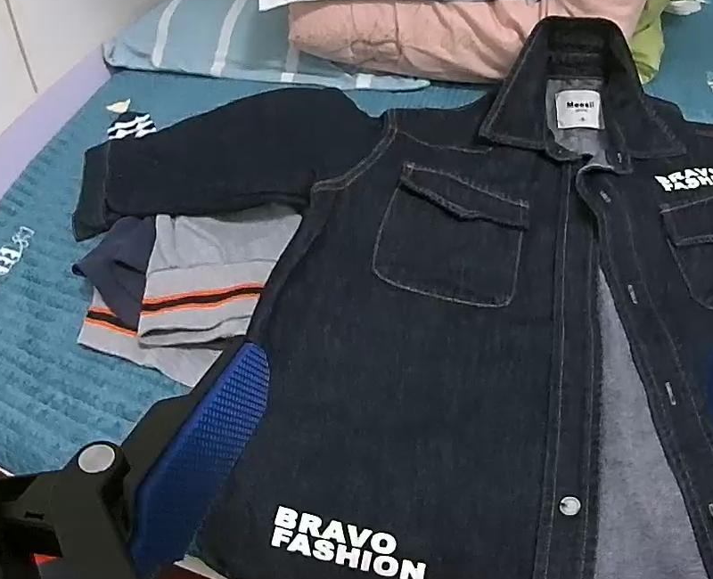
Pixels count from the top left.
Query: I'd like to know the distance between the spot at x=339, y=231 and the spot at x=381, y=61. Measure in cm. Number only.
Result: 30.0
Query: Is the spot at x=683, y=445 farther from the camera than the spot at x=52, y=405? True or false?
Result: false
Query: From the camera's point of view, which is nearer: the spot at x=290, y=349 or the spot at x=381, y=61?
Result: spot at x=290, y=349
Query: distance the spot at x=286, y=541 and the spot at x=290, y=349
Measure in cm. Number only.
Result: 13.6
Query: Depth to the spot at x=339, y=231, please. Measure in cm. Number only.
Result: 43.9
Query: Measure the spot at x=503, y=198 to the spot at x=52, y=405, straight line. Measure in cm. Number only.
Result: 44.2
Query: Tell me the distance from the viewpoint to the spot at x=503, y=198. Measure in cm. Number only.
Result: 47.9
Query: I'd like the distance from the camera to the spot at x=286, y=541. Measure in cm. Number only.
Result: 32.1
